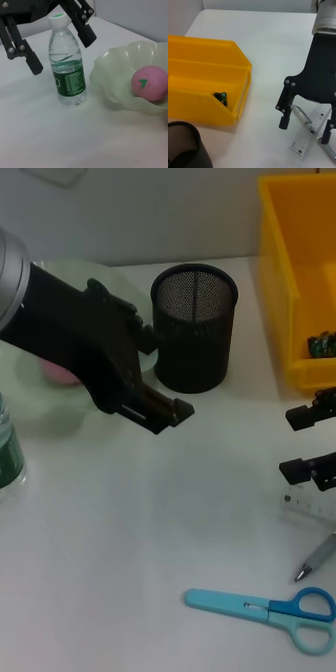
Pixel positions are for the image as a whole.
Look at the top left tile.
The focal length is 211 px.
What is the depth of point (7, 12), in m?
0.23
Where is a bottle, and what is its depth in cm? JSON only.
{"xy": [68, 63], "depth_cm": 37.2}
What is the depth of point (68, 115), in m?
0.41
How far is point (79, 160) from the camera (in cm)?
32.1
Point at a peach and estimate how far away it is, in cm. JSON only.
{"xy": [151, 83], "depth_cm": 36.4}
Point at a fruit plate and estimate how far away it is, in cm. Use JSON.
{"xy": [122, 75], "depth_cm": 46.5}
